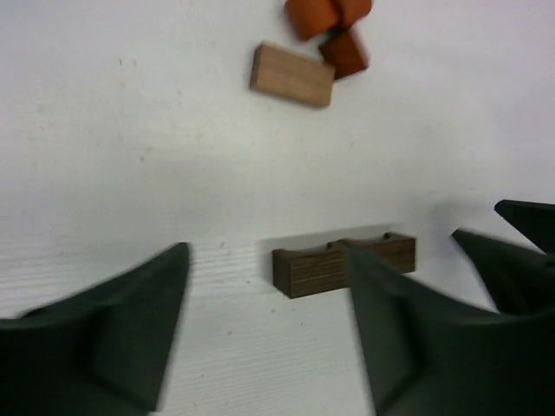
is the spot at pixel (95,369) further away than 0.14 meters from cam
no
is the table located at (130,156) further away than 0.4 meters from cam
no
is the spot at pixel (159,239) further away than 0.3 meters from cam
no
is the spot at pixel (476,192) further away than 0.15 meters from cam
yes
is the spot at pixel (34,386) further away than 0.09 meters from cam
no
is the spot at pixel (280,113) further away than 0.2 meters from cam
yes
